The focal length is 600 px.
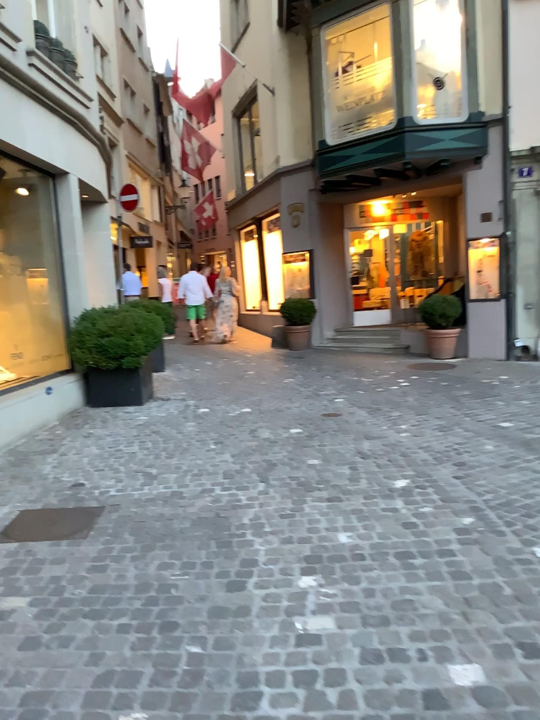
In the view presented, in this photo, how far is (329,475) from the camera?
4.13m

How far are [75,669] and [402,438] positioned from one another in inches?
136

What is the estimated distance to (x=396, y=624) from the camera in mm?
2271

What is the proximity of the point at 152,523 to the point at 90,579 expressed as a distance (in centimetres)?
67

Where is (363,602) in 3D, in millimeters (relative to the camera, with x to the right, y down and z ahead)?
(385, 1024, 2449)

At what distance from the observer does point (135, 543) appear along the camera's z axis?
10.2 feet

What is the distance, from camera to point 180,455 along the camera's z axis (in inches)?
185

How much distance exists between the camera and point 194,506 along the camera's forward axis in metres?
3.60

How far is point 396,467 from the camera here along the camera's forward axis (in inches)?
167

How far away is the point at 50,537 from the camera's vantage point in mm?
3219

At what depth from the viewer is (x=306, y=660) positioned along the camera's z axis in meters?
2.07

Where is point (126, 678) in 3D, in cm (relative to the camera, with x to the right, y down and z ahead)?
(-47, 108, 199)

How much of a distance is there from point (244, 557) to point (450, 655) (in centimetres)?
114

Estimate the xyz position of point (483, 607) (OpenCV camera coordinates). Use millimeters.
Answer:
(853, 1014, 2371)

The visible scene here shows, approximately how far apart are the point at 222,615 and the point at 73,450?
287cm

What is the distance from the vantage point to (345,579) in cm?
265
